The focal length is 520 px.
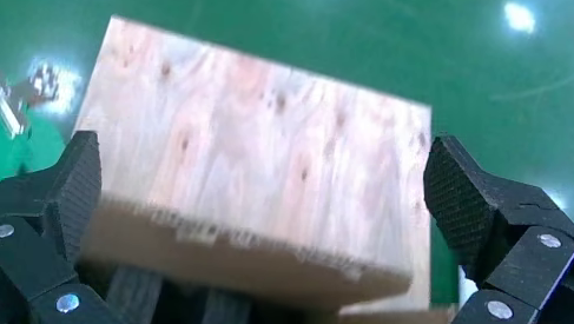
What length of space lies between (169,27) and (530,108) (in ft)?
1.521

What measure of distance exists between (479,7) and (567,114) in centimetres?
17.9

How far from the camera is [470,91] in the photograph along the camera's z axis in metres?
0.654

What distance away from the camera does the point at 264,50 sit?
0.569m

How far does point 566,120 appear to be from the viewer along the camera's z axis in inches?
27.33

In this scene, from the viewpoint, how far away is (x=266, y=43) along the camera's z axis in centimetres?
57.1

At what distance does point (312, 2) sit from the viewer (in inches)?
23.85

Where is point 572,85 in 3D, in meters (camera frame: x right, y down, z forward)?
(0.377, -0.104, 0.716)

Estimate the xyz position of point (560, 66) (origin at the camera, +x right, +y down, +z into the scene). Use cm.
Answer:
(36.4, -13.0, 71.7)

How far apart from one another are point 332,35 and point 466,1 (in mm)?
211

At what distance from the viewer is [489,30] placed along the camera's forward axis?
690 millimetres

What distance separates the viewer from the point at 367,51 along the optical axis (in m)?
0.616

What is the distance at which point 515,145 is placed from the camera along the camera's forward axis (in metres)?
0.656

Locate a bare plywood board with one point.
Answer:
[250,150]

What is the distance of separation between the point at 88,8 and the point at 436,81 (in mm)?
413
